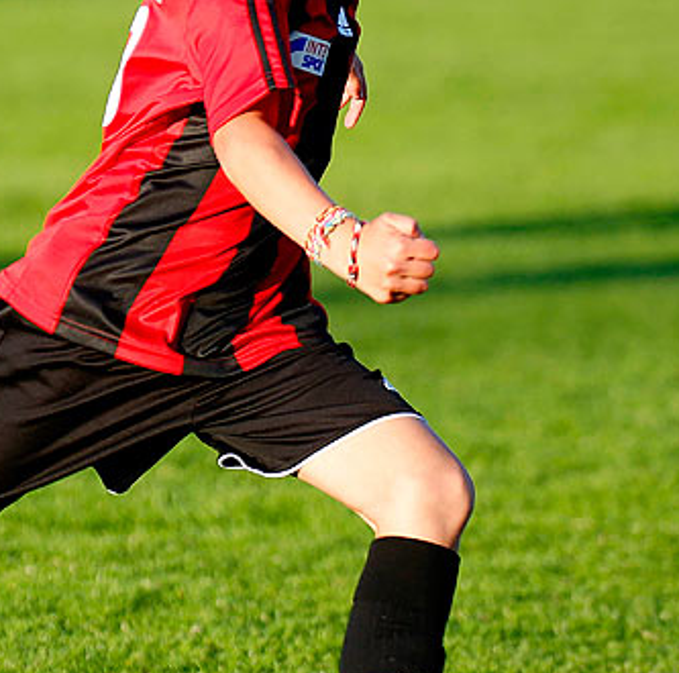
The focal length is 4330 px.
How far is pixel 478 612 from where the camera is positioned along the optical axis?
30.4 feet

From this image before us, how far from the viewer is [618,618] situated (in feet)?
30.4

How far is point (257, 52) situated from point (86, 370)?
2.60ft

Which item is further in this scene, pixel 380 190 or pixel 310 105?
pixel 380 190

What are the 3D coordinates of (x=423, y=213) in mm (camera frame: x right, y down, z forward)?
(342, -504, 17733)

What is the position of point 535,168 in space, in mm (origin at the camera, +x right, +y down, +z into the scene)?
(880, -757, 19529)

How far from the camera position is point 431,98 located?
22876 millimetres

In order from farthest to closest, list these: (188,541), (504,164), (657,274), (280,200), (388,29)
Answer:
1. (388,29)
2. (504,164)
3. (657,274)
4. (188,541)
5. (280,200)

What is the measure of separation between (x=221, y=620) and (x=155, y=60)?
2498mm

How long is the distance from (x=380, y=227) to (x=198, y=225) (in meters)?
1.06

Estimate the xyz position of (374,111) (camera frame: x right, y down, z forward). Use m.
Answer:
(0.17, -1.14, 21.85)

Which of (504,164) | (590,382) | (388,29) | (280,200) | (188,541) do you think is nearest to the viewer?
(280,200)

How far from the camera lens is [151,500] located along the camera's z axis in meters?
10.7

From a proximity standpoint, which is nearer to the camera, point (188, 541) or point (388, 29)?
point (188, 541)

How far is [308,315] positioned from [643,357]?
6.95 meters

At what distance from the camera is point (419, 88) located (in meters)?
23.4

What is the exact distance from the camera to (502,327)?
1448cm

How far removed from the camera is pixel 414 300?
594 inches

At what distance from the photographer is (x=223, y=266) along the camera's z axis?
6.79m

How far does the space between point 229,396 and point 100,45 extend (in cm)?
1884

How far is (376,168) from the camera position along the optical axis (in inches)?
755

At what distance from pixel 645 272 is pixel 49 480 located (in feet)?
30.4

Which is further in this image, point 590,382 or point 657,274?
point 657,274
